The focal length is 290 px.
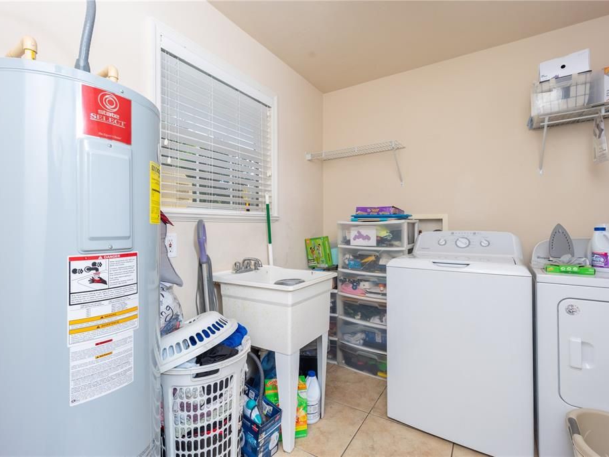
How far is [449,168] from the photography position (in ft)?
7.68

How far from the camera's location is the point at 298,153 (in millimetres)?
2564

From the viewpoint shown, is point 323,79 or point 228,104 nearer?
point 228,104

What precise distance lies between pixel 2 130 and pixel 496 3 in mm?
2404

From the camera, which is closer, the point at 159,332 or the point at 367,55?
the point at 159,332

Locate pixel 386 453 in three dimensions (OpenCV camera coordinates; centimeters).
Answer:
(41, 113, 147)

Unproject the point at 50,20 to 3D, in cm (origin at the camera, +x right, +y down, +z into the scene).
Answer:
(-96, -79, 111)

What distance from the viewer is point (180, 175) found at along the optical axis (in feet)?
5.18

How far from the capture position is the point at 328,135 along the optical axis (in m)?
2.94

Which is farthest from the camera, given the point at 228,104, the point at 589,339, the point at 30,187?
the point at 228,104

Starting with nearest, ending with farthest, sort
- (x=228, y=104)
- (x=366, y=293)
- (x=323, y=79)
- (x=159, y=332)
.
(x=159, y=332) → (x=228, y=104) → (x=366, y=293) → (x=323, y=79)

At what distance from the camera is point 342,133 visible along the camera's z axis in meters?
2.85

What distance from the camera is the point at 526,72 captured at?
81.5 inches

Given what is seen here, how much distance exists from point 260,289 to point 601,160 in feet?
7.15

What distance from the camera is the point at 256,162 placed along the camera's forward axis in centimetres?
213

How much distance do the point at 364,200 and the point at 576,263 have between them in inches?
61.2

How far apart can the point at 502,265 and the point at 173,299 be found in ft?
5.25

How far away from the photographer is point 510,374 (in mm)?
1376

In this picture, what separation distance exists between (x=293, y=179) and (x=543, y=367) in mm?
1955

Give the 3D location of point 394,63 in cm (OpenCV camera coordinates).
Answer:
(74, -135, 239)

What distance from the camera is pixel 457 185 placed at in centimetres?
231

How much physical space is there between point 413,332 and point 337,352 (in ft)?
3.24

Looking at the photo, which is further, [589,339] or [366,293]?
[366,293]
